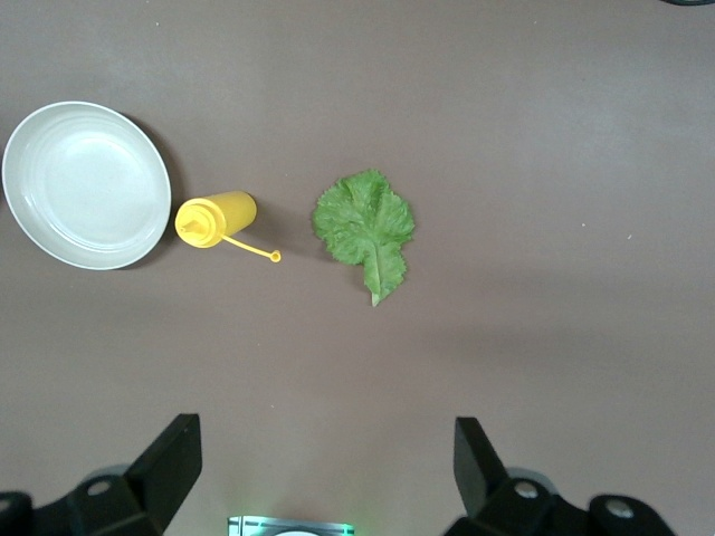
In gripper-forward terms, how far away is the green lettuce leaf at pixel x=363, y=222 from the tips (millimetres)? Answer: About 378 mm
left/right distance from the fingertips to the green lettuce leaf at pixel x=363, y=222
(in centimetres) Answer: Right: 1.9 cm
